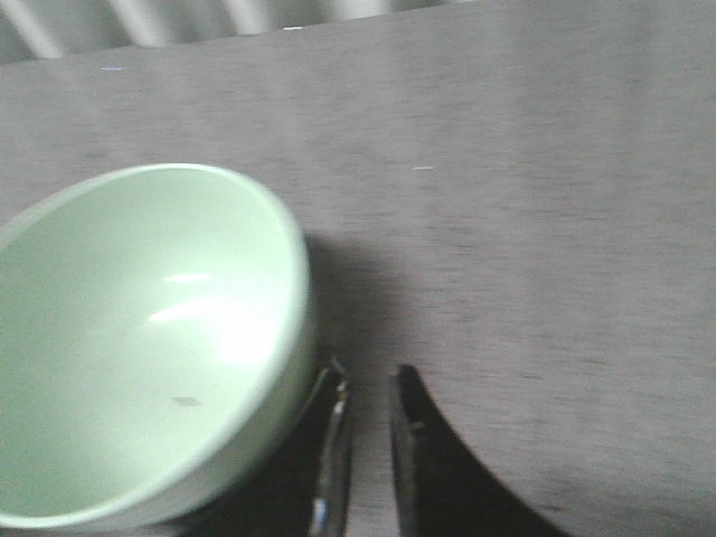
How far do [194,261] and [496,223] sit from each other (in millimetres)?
195

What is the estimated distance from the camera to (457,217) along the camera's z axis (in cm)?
37.4

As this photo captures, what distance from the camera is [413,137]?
0.439 m

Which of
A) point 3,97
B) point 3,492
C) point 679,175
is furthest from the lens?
point 3,97

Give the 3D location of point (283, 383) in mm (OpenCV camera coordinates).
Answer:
(-32, 51, 223)

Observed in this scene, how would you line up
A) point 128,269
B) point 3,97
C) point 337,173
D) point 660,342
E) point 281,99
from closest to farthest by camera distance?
point 660,342, point 128,269, point 337,173, point 281,99, point 3,97

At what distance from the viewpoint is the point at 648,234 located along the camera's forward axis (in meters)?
0.333

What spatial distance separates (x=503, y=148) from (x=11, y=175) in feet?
1.503

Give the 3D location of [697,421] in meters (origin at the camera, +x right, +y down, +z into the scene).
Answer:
(0.157, 0.077, 0.259)

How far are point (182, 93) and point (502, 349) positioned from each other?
1.388 feet

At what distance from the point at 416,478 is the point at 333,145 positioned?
399 mm

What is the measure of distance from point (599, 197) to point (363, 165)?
0.566 feet

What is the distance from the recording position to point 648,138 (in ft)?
1.258

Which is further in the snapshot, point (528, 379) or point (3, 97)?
point (3, 97)

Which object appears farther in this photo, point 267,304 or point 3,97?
point 3,97

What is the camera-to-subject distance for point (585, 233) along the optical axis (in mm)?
343

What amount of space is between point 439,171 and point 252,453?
0.251 m

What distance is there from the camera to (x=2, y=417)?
27.7 centimetres

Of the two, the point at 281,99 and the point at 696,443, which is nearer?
the point at 696,443

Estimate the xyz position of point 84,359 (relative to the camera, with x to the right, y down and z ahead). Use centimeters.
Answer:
(-16.1, 5.9, 32.0)

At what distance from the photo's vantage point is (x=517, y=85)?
451 millimetres

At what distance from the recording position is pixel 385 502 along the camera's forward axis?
26.5 cm

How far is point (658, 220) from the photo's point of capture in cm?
33.8
